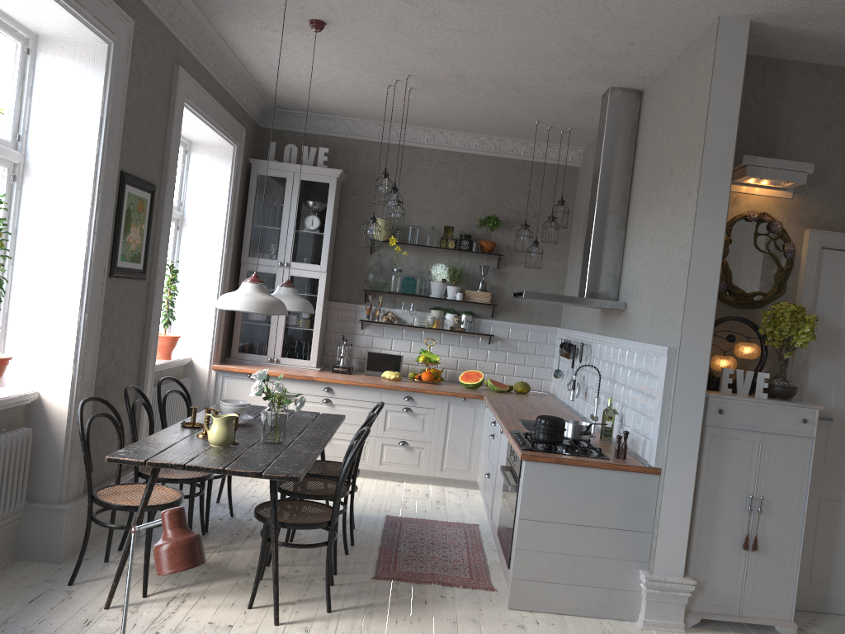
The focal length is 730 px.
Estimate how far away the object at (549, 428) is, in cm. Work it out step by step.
Endpoints: (534, 429), (565, 429)
Real span ≈ 17.9 cm
Span in pixels = 565 - 534 = 31 px
Depth = focal length * real span / span in pixels = 730 * 17.9 / 31 = 421.5 cm
